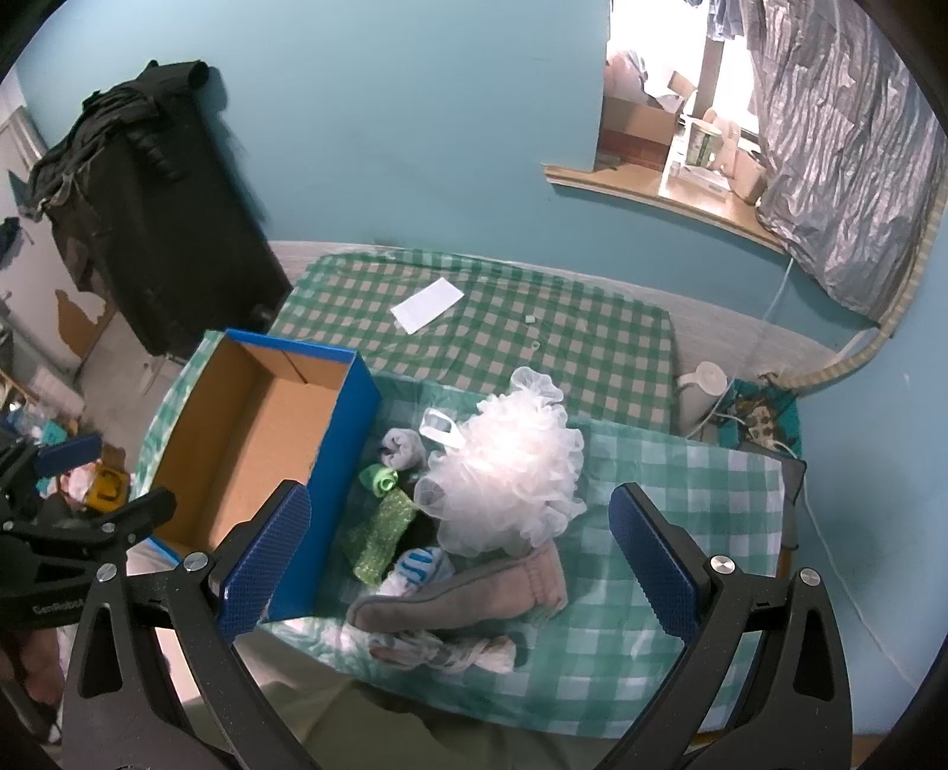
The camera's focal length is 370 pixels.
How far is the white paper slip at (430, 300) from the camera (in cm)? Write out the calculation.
Actual size ≈ 18.6 cm
Edges: (399, 322), (453, 285)
Size in the image = √((453 - 399)² + (322 - 285)²) = 65 px
Distance = focal length · actual size / size in the image = 370 · 18.6 / 65 = 105.9 cm
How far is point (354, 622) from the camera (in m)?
0.272
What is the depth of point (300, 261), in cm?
125.1
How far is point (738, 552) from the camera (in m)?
0.329
